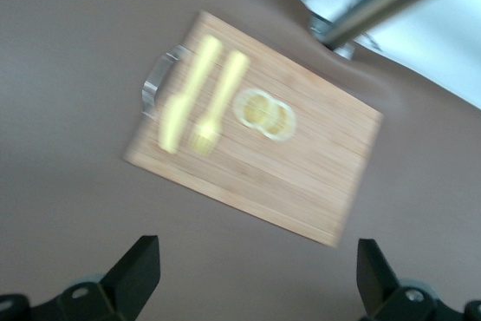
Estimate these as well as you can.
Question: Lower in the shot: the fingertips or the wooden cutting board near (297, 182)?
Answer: The fingertips.

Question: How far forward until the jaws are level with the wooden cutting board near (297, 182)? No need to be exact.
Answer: 35cm.

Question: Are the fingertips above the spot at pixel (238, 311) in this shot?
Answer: Yes.

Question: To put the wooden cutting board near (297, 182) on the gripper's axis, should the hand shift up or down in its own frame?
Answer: Down.

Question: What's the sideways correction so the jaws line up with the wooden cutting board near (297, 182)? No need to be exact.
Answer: 4cm to the right.

